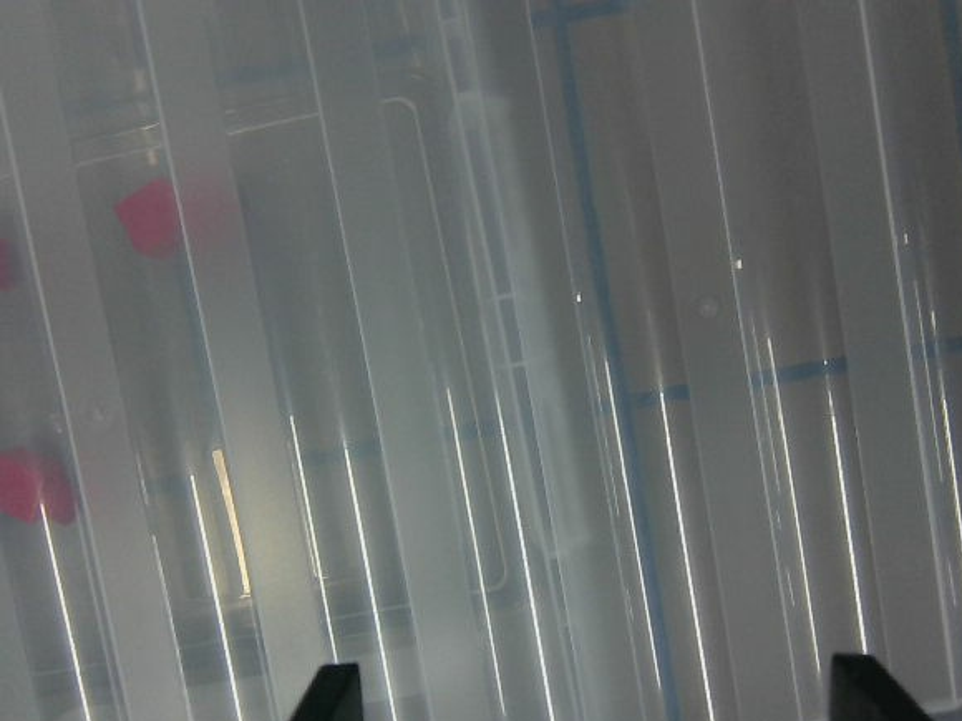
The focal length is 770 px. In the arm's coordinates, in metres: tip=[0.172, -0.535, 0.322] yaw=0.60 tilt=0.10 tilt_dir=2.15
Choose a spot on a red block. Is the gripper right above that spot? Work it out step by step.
Red block: pixel (150, 216)
Spot straight below the gripper: (555, 486)
Offset right in the image ≈ -0.243 m
Offset up in the image ≈ 0.172 m
Image right, in the arm's axes = (cos(yaw), sin(yaw)) = (cos(0.60), sin(0.60)) = (0.825, 0.565)
Image up, in the arm's axes = (-sin(yaw), cos(yaw)) = (-0.565, 0.825)
Move = offset right × image right + offset up × image up = -0.243 × (0.825, 0.565) + 0.172 × (-0.565, 0.825) = (-0.298, 0.005) m
New position = tip + move = (0.172, -0.535) + (-0.298, 0.005) = (-0.126, -0.530) m
Distance to move = √((-0.298)² + 0.005²) = 0.298 m
Lined up (within 0.02 m)? 0.298 ≥ 0.02, so no
